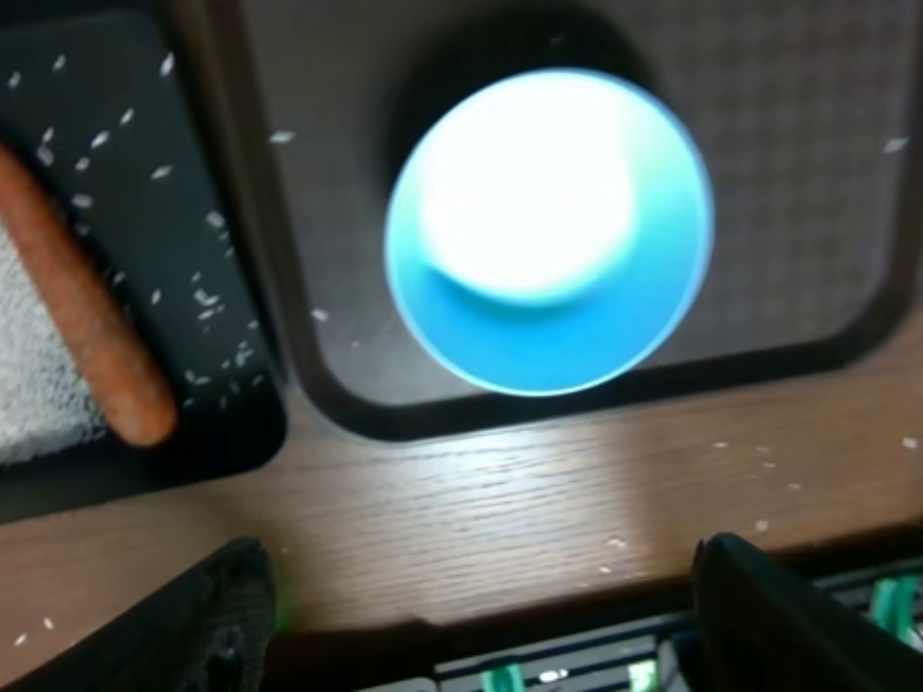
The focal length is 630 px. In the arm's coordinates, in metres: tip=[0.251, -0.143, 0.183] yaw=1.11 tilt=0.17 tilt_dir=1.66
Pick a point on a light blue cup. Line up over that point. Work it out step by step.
Light blue cup: pixel (541, 320)
Spot straight below the gripper: (419, 284)
Gap right in the image ≈ 0.055 m
Gap up in the image ≈ -0.024 m
Image right, in the arm's axes = (cos(yaw), sin(yaw)) = (cos(1.11), sin(1.11)) = (0.445, 0.896)
Image up, in the arm's axes = (-sin(yaw), cos(yaw)) = (-0.896, 0.445)
Move = gap right × image right + gap up × image up = 0.055 × (0.445, 0.896) + (-0.024) × (-0.896, 0.445) = (0.046, 0.039) m
New position = tip + move = (0.251, -0.143) + (0.046, 0.039) = (0.297, -0.104) m
Distance to move = √(0.046² + 0.039²) = 0.060 m
Already lined up (within 0.02 m)? 0.060 ≥ 0.02, so no
